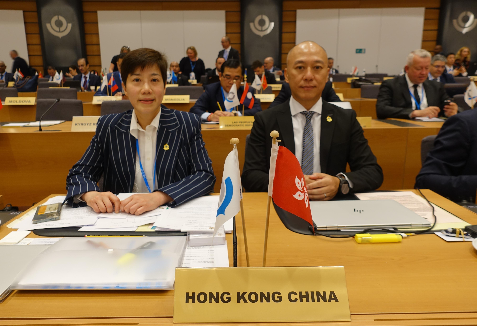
Which is the more distant of the name badge card @ (261, 295) and the silver hp laptop? Reply in plain English.
Answer: From the camera's viewpoint, the farther of the name badge card @ (261, 295) and the silver hp laptop is the silver hp laptop.
Report the depth difference of point (470, 194) with respect to point (123, 272). Report lengths in cm. Reply in plain English.
Answer: The depth offset of point (470, 194) relative to point (123, 272) is 53.0cm.
At what distance from the camera does the yellow highlighter @ (377, 238) appear in cm? Reply in plain English.
Answer: The camera sees the yellow highlighter @ (377, 238) at a depth of 100.3cm.
I want to know how far the name badge card @ (261, 295) is from the silver hp laptop @ (364, 215). Report lengths in cm. Reply in plain English.
Answer: Measured point to point, the name badge card @ (261, 295) and the silver hp laptop @ (364, 215) are 46.0cm apart.
distance from camera to point (135, 275) in cm? Reply in plain English.
Answer: From the viewpoint of this photo, point (135, 275) is 84.3cm away.
